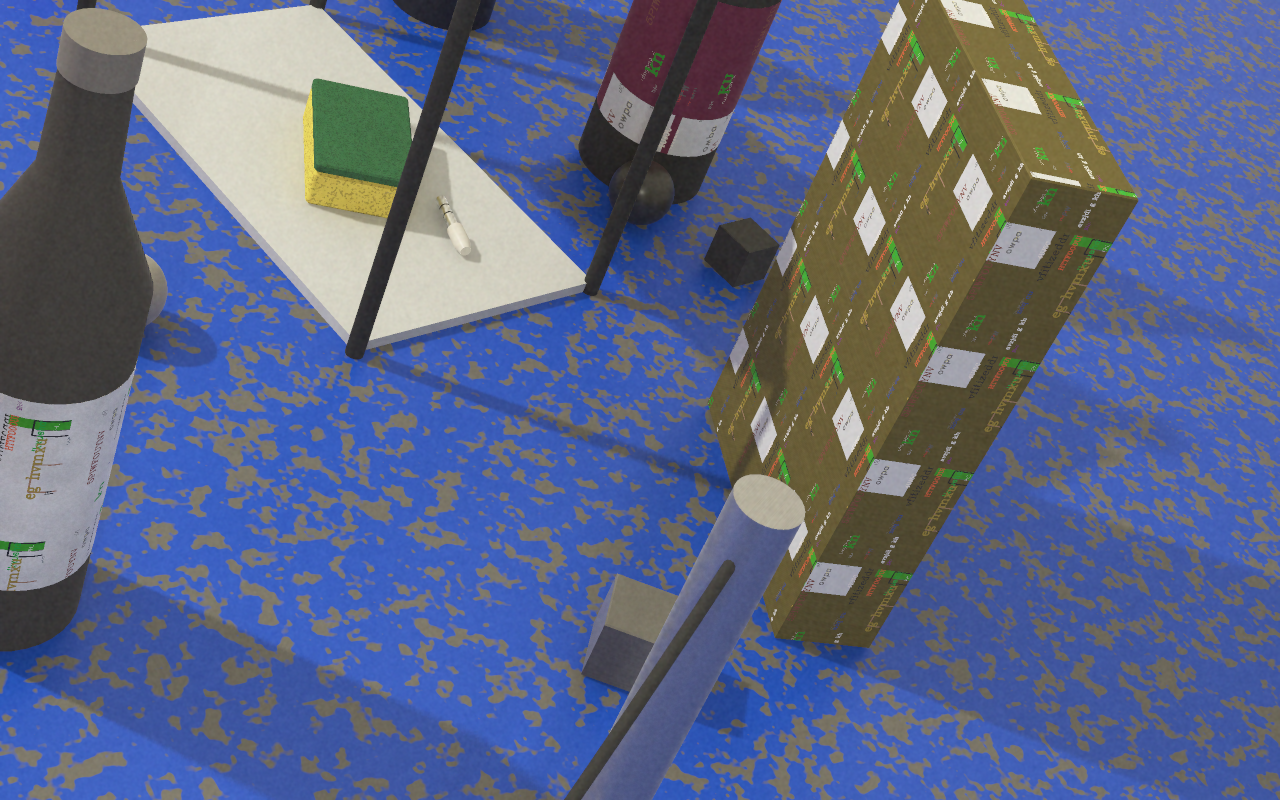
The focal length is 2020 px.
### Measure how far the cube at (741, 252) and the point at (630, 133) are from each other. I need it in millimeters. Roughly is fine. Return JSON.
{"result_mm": 110}

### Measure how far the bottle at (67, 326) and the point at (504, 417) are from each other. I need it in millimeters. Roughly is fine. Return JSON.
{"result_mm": 379}

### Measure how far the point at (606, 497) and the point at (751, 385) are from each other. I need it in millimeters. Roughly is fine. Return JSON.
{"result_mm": 108}

